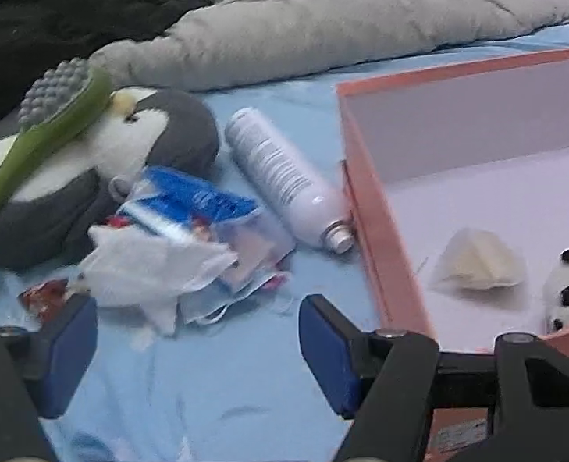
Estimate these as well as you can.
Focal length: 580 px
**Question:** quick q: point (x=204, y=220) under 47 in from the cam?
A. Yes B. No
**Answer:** A. Yes

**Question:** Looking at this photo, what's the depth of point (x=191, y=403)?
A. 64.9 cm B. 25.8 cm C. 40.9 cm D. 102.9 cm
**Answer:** C. 40.9 cm

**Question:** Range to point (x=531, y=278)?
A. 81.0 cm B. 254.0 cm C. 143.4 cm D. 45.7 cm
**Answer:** D. 45.7 cm

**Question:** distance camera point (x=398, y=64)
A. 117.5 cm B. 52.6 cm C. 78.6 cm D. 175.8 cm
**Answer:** C. 78.6 cm

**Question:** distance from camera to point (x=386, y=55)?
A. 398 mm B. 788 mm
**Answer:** B. 788 mm

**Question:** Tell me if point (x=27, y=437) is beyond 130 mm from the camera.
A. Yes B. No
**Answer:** B. No

